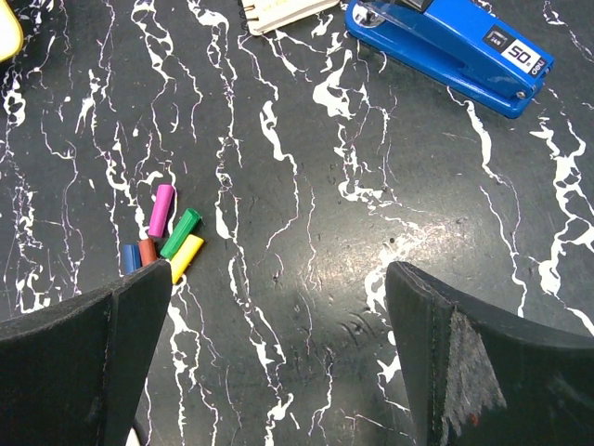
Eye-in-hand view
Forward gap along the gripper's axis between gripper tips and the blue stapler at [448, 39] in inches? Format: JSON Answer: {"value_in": 6.0}
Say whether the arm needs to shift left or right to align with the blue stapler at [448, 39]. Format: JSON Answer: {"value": "right"}
